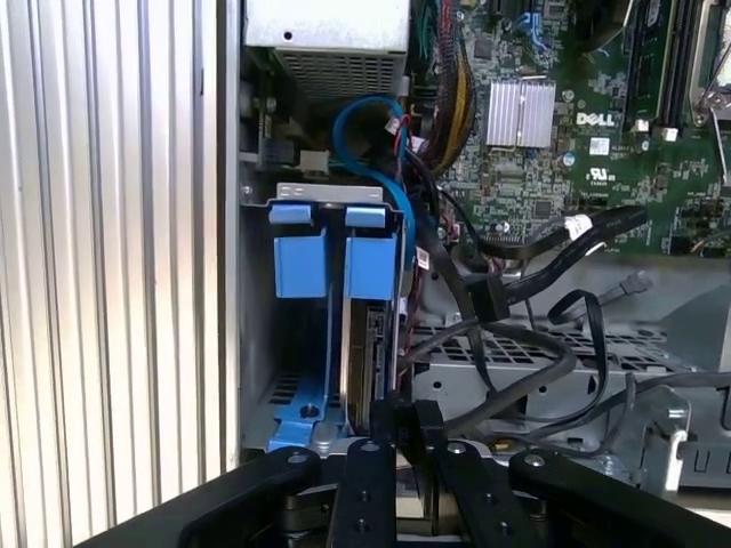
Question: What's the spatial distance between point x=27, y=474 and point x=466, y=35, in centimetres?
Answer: around 49.1 cm

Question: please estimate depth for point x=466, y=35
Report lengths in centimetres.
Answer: around 30.2 cm

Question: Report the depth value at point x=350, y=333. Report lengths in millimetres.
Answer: around 204 mm

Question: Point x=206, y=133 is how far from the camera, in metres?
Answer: around 0.337 m

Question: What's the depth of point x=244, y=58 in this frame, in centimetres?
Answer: around 17.6 cm

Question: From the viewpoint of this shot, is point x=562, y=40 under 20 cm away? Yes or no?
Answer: no

